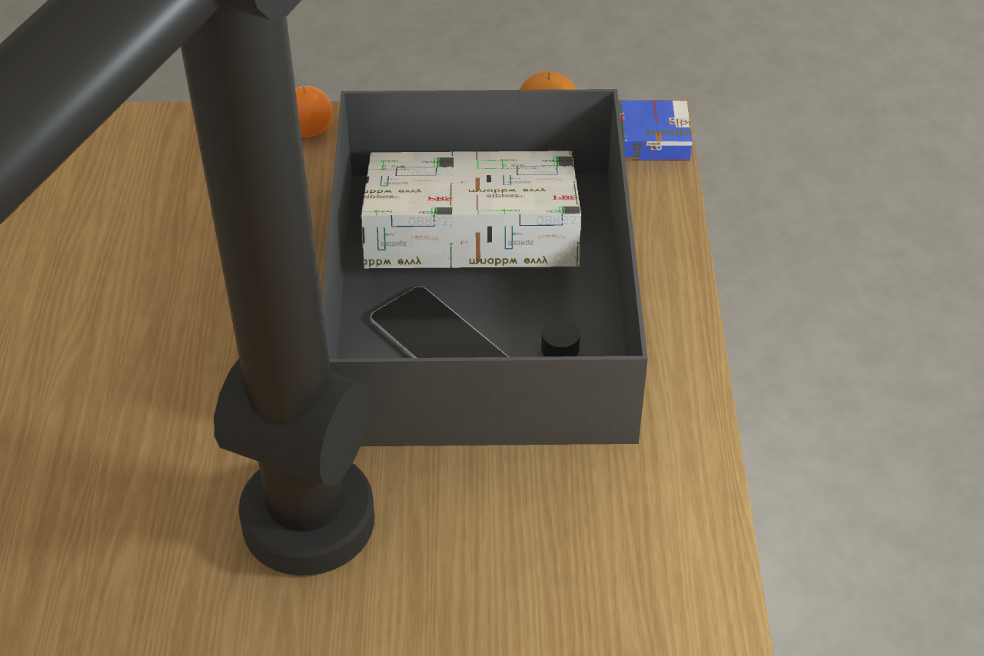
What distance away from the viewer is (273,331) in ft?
3.787

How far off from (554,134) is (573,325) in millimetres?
264

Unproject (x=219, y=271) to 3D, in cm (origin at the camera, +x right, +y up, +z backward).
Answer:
(-29.2, 6.0, -162.1)

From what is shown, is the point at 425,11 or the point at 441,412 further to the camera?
the point at 425,11

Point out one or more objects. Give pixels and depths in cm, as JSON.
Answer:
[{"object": "box", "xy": [470, 210], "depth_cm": 153.4}]

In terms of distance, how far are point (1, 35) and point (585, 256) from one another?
214.5 centimetres

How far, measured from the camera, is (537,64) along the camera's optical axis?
10.687 feet

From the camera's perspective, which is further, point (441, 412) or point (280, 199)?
point (441, 412)

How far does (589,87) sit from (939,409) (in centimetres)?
105.8

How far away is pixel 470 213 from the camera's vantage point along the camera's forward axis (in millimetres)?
1526

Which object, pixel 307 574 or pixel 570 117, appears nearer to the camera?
pixel 307 574

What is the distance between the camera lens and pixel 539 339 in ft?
5.074

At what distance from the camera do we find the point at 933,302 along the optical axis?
2.757m

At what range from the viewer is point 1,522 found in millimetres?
1391

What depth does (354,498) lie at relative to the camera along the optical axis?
1.366 meters

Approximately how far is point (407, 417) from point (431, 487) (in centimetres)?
6.9

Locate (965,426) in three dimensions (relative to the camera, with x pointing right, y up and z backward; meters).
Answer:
(0.798, -0.166, -2.551)

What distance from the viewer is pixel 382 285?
1.602 m
